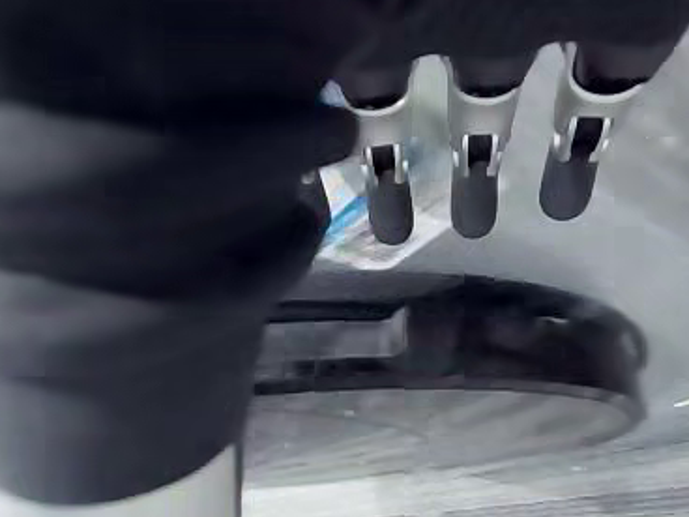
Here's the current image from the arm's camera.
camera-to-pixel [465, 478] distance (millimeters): 773
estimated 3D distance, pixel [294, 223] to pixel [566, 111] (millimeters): 95
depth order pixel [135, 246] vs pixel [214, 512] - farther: pixel [214, 512]
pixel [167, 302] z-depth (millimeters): 60
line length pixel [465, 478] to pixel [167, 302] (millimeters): 793
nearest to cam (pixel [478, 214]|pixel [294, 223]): pixel [294, 223]
